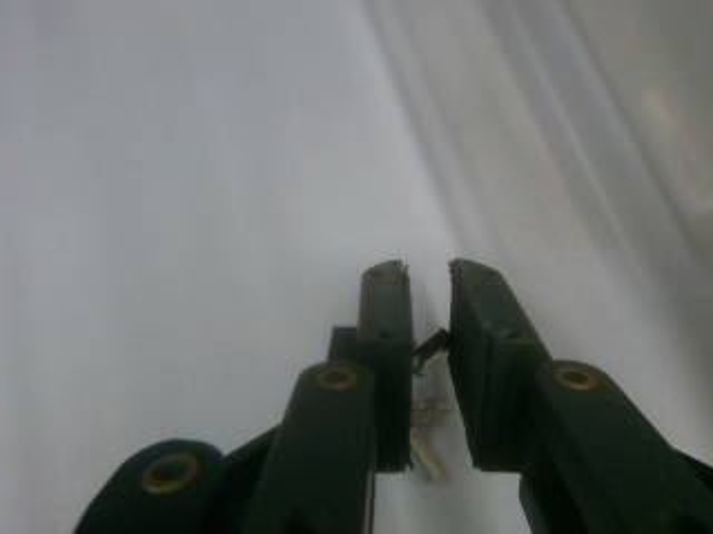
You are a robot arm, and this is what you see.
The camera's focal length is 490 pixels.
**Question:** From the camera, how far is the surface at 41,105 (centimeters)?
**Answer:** 15.5

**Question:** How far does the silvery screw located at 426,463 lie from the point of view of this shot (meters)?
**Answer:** 0.112

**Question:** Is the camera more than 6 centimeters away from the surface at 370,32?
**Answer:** yes

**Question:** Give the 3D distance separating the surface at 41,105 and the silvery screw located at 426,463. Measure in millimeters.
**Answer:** 155

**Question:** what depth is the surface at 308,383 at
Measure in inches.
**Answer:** 2.6

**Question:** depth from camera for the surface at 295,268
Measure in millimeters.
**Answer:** 131

